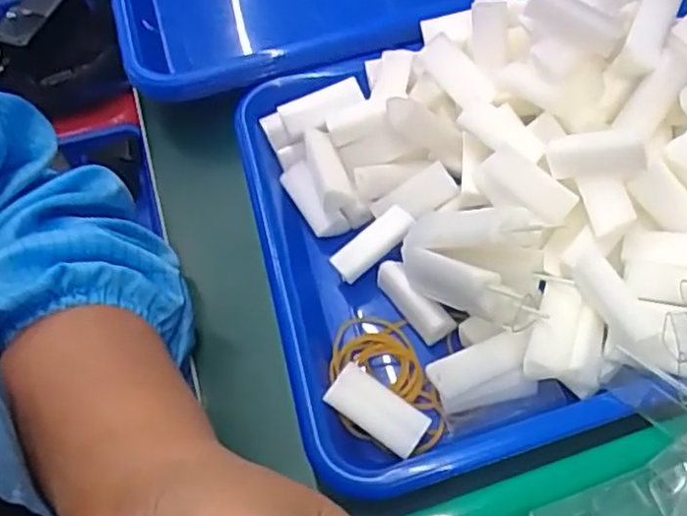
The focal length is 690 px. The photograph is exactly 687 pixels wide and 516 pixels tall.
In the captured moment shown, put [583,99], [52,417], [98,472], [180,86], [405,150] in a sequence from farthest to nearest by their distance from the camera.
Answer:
[180,86], [405,150], [583,99], [52,417], [98,472]

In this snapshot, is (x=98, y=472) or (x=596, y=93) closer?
(x=98, y=472)

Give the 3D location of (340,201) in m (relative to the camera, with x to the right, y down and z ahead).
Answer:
(0.000, -0.029, 0.363)

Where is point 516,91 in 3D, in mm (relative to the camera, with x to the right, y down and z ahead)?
(90, -86, 345)

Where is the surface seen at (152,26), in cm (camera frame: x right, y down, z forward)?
(-11.7, -14.6, 46.1)

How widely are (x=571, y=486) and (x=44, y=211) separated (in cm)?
26.0

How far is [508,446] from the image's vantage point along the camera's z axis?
0.924ft

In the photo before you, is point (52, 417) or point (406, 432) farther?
point (406, 432)

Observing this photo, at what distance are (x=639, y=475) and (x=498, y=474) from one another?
58 millimetres

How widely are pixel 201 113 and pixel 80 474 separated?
24.1 cm

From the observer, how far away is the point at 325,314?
13.85 inches

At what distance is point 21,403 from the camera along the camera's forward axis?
0.875 ft

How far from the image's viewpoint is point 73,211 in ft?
1.121

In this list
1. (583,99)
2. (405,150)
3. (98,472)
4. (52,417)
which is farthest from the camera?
(405,150)

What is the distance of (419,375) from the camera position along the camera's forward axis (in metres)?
0.323

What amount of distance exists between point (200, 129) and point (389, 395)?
0.214 metres

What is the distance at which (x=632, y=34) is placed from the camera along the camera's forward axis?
1.036 ft

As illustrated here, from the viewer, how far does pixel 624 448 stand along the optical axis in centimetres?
27.2

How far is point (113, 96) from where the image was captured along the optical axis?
996 mm

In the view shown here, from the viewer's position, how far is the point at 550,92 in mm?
320

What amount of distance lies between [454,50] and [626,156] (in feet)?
0.381

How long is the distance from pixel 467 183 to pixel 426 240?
0.053 metres
